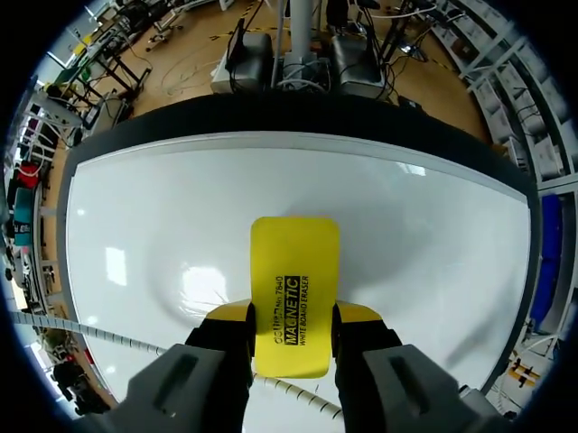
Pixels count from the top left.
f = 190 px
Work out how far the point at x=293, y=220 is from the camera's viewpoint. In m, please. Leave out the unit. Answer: 0.096
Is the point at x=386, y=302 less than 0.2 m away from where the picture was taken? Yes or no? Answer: yes
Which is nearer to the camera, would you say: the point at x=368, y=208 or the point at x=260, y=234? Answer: point at x=260, y=234
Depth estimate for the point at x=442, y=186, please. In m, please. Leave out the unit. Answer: 0.147
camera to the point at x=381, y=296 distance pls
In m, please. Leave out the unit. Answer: 0.142
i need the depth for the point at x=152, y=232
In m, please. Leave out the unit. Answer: 0.148
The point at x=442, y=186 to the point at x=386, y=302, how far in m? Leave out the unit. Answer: 0.126
